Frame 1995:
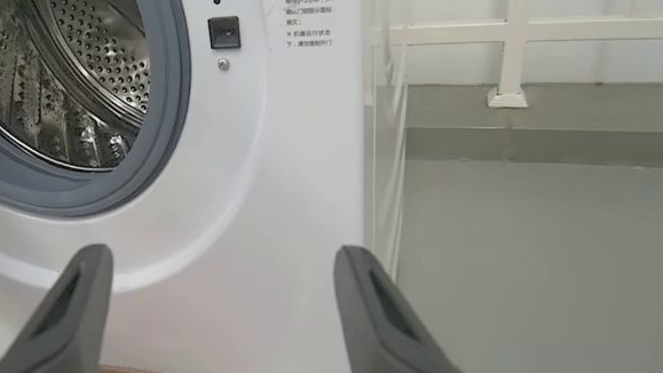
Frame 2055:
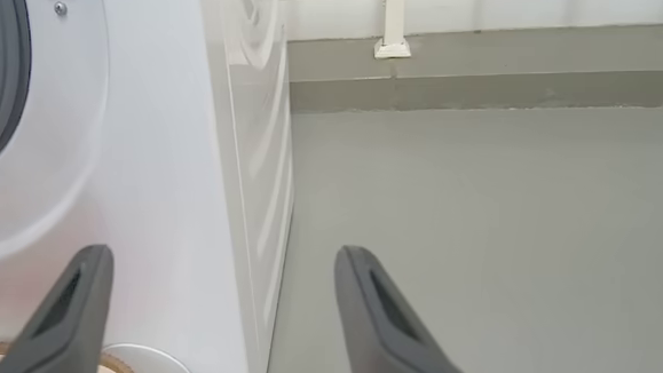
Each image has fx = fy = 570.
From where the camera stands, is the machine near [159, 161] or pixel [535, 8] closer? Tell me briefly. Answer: The machine near [159, 161], it seems.
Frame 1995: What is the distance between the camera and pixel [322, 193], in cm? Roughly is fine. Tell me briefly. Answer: Maybe 42 cm.
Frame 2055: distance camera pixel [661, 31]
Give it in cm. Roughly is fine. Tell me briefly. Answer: Roughly 136 cm.
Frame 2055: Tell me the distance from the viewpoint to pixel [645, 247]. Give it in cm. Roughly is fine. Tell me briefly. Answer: Looks like 87 cm.
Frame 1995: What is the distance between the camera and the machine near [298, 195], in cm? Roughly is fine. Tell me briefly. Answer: Looks like 43 cm.
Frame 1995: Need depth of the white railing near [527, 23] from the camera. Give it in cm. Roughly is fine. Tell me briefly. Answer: The camera is 123 cm from the white railing near [527, 23].
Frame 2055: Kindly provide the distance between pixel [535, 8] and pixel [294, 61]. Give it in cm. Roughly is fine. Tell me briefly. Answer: approx 54 cm
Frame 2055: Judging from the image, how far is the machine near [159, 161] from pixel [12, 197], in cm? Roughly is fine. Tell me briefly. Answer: My estimate is 16 cm.
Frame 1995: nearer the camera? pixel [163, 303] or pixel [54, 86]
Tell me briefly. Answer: It looks like pixel [163, 303] is nearer.
